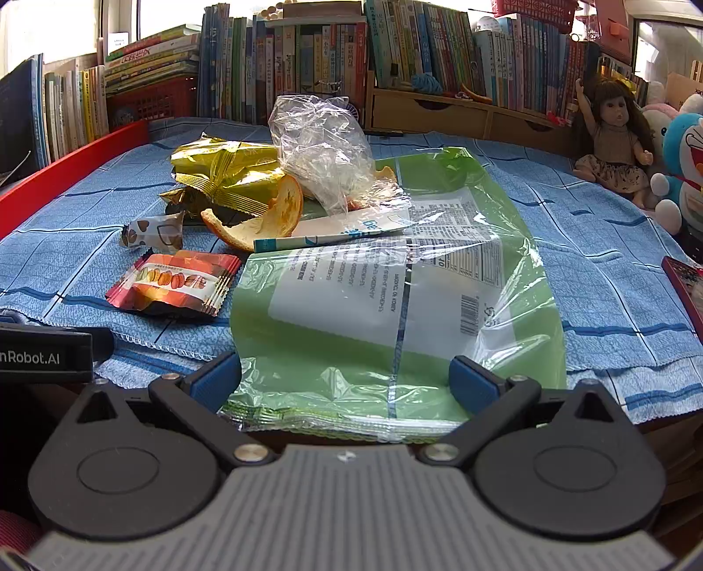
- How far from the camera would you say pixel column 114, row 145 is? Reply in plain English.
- From the viewpoint of this photo, pixel column 114, row 145 is 482 millimetres away.
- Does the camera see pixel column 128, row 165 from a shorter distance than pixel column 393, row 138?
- yes
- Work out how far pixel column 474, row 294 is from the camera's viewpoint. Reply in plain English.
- The z-distance from the camera to pixel column 474, row 294 is 195 millimetres.
